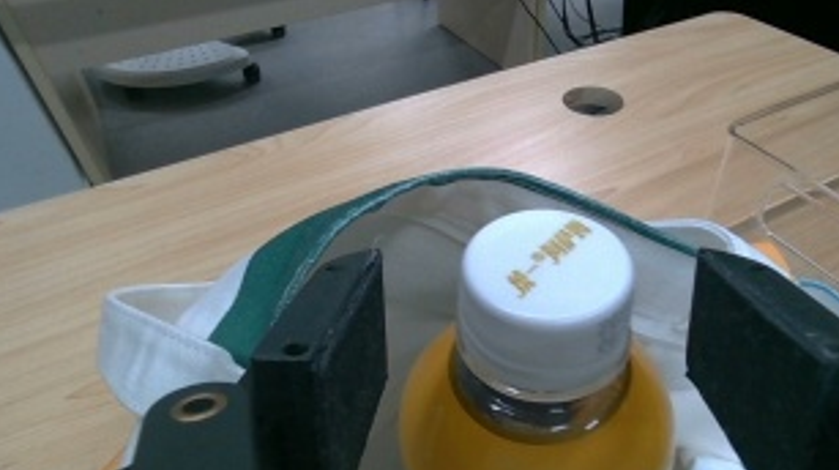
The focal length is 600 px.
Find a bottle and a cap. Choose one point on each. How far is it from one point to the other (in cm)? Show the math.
Bottle: pixel (537, 430), depth ≈ 10.6 cm
Cap: pixel (547, 271), depth ≈ 9.9 cm
Offset across the image ≈ 2.9 cm
Depth offset = 10.6 - 9.9 = 0.7 cm
Straight-line distance = √(offset across the image² + depth offset²) = √(2.9² + 0.7²) = 3.0 cm
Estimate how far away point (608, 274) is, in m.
0.098
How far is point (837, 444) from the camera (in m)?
0.070
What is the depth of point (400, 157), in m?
0.426
